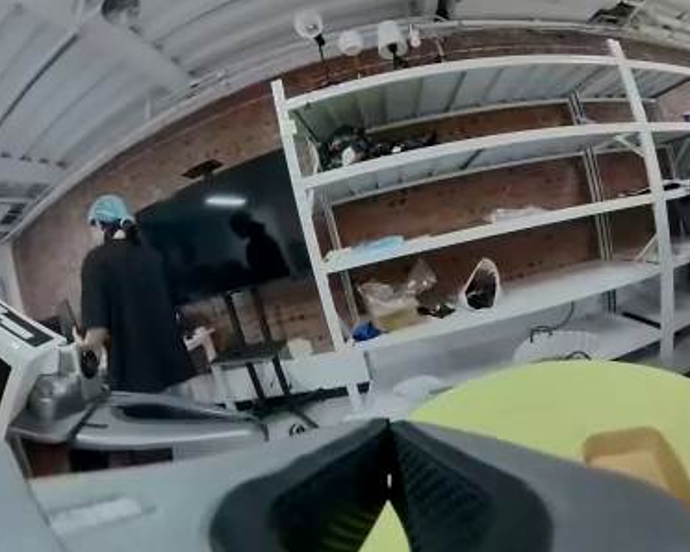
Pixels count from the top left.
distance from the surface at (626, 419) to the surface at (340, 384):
201 cm
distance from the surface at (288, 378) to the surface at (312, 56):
250 cm
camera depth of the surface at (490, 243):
183 cm
